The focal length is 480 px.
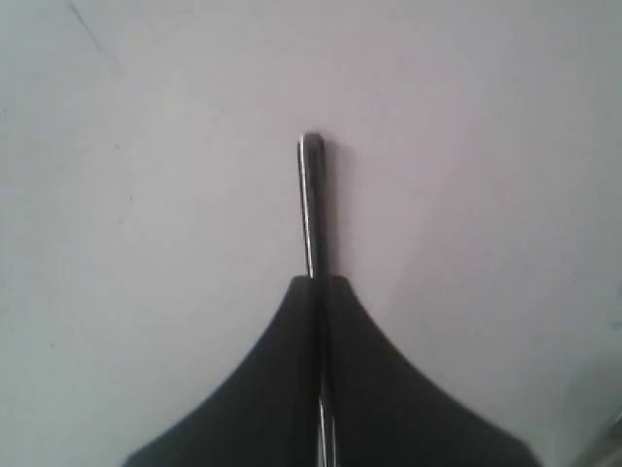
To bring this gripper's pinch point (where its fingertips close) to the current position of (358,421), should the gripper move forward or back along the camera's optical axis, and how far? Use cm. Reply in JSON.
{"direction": "back", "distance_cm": 5.0}

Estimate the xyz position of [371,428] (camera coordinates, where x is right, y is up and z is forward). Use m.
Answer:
(0.009, -0.030, 0.068)

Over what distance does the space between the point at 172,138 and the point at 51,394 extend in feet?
0.39

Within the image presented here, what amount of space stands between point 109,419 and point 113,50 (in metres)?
0.15

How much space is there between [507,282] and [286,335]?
0.11 m

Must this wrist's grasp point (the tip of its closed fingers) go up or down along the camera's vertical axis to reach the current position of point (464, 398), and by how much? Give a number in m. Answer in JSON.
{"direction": "down", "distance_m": 0.034}

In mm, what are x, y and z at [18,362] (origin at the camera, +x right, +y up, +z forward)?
(-122, -62, 204)

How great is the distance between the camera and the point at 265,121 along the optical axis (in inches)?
7.58

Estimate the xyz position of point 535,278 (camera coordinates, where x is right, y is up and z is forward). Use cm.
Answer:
(8.0, -2.3, 17.2)

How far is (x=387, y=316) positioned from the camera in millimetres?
180

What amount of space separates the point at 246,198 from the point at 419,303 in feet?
0.26

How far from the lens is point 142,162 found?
0.20 metres

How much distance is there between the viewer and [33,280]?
0.20 m

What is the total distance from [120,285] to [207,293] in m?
0.04

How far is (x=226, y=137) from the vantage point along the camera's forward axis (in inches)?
7.68

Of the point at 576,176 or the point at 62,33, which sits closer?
the point at 576,176

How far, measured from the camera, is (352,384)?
8.1 cm

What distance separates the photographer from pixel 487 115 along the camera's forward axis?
0.18m

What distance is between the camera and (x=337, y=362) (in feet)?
0.29

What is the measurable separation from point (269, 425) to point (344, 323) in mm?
43

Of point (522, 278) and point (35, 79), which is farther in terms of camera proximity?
point (35, 79)

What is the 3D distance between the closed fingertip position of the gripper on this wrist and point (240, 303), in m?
0.07

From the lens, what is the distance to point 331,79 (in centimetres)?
18.9

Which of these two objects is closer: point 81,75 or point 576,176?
point 576,176

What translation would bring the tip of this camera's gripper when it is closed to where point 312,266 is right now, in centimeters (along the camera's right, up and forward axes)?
(0.2, 1.2, 6.3)
